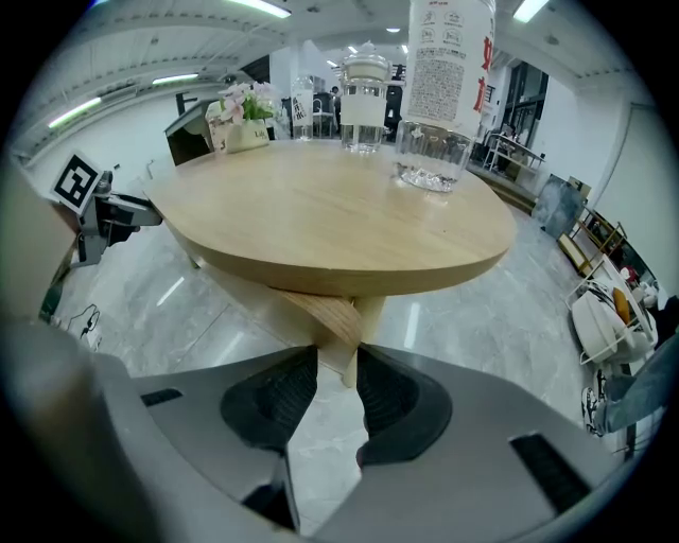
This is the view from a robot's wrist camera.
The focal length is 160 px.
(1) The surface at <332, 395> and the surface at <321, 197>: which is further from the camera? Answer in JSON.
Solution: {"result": "surface at <332, 395>"}
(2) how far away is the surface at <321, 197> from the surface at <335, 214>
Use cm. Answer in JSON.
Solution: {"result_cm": 2.1}
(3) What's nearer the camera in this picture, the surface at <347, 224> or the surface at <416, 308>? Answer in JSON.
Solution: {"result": "surface at <347, 224>"}
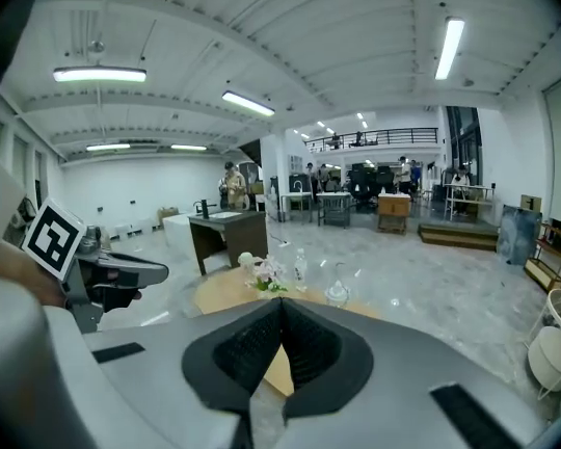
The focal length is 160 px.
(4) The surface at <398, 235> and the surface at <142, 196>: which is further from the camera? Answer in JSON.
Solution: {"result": "surface at <142, 196>"}
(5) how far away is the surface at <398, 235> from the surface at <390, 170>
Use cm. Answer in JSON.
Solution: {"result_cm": 154.1}
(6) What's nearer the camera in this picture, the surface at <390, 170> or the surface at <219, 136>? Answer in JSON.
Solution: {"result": "surface at <390, 170>"}
